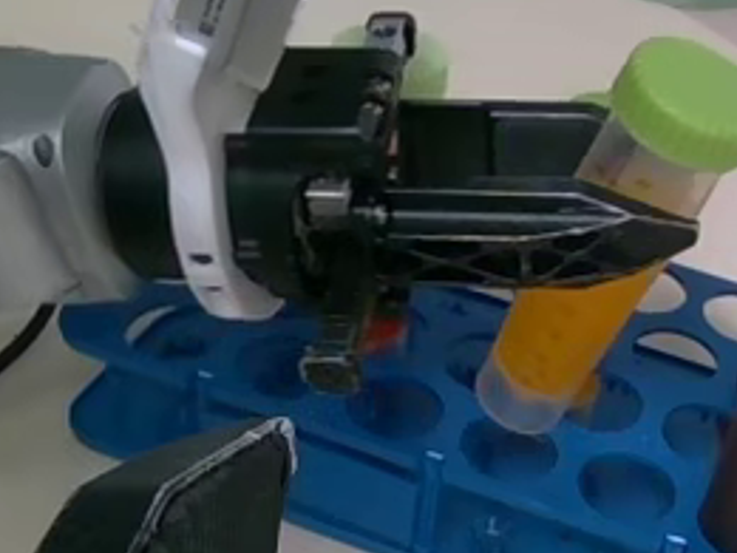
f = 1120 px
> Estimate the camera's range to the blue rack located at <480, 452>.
Its depth is about 30.8cm.
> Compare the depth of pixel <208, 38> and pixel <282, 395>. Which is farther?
It would be pixel <282, 395>.
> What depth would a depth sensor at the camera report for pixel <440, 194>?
About 24.9cm from the camera.
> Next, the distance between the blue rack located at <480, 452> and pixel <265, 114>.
Straight line: 11.2cm.
